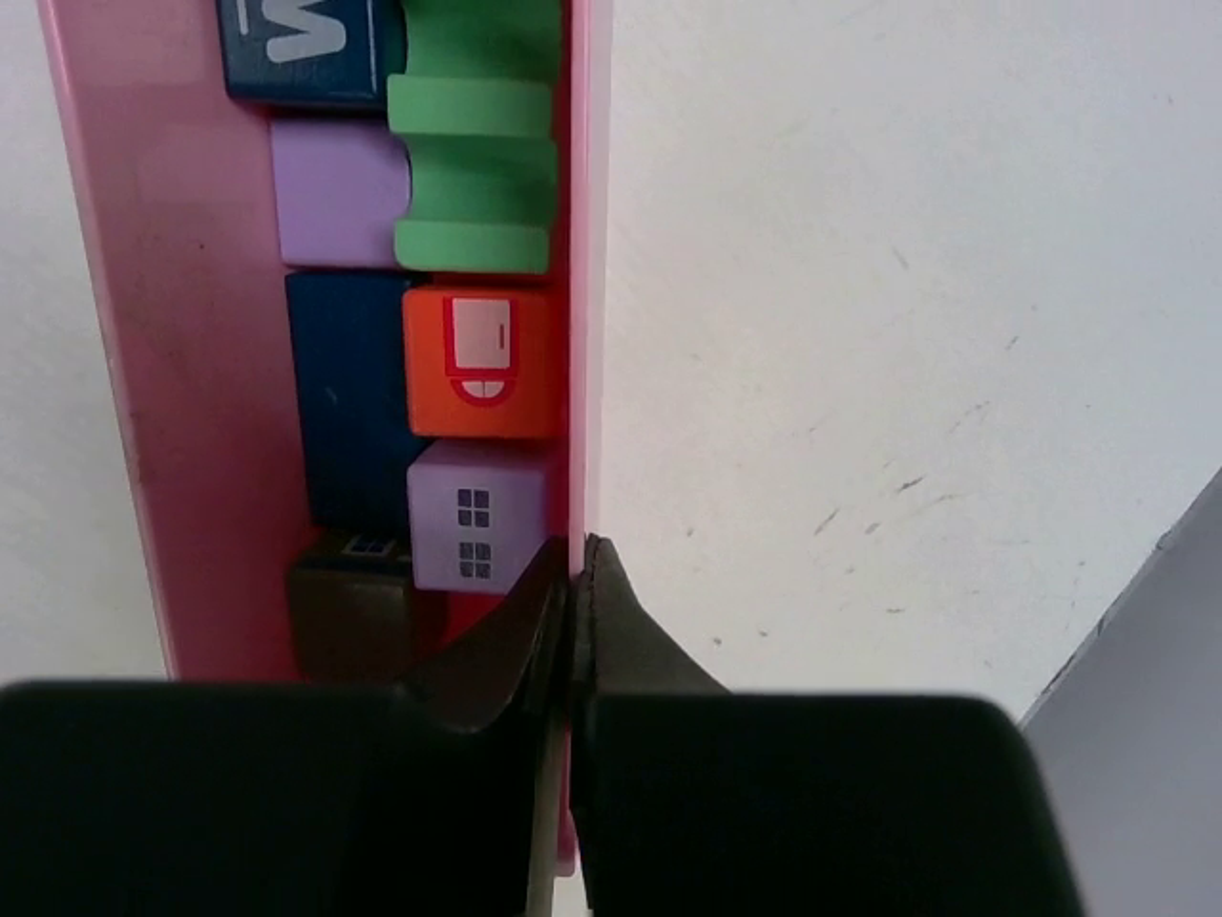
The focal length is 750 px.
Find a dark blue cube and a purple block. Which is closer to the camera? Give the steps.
Dark blue cube: pixel (294, 52), depth ≈ 13.3 cm
Purple block: pixel (478, 495), depth ≈ 15.7 cm
Comparison: 13.3 < 15.7
Closer: dark blue cube
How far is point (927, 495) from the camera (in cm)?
33.6
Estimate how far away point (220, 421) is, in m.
0.142
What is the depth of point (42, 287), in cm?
20.3
